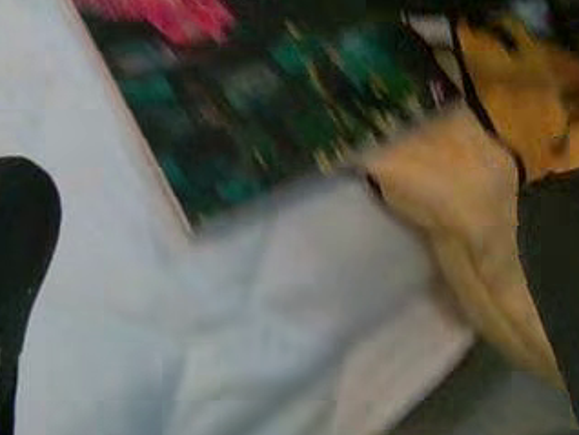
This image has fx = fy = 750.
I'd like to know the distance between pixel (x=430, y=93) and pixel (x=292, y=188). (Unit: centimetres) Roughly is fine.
About 8 centimetres
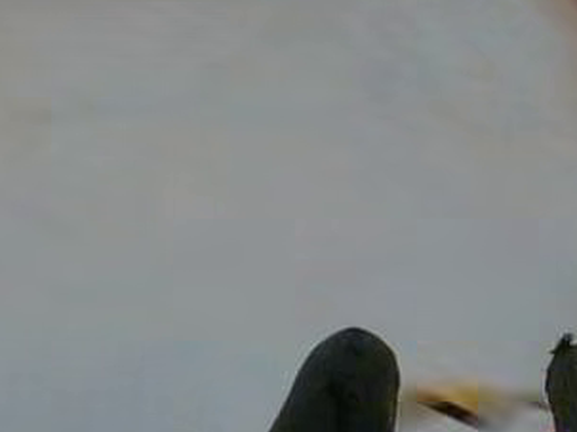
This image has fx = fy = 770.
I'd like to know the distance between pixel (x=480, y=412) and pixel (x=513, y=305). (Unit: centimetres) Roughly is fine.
About 6 centimetres
